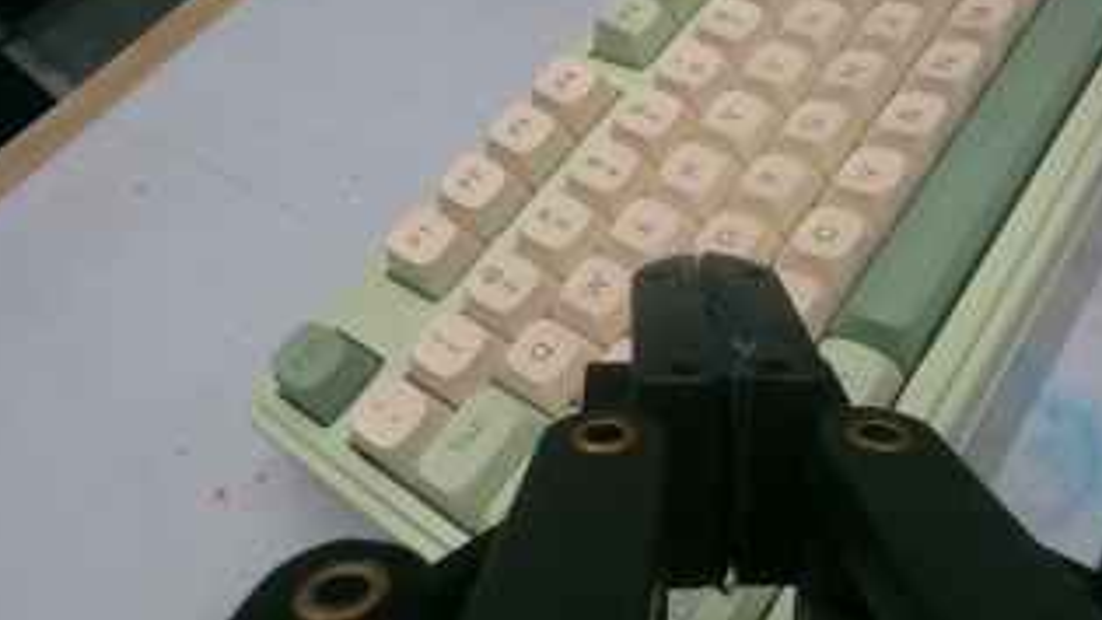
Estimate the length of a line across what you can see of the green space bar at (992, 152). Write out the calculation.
Physical size ≈ 1.7 cm
Endpoints: (958, 130), (1026, 174)
Size in pixels = √((1026 − 958)² + (174 − 130)²) = 81 px
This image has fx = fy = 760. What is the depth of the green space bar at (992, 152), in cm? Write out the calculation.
Distance from the camera = focal length × physical size ÷ size in pixels = 760 × 1.7 ÷ 81 = 16.0 cm
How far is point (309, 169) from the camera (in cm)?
27.6
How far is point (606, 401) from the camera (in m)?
0.094
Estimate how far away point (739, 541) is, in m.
0.090
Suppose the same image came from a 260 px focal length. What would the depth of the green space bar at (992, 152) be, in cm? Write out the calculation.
Distance from the camera = focal length × physical size ÷ size in pixels = 260 × 1.7 ÷ 81 = 5.5 cm
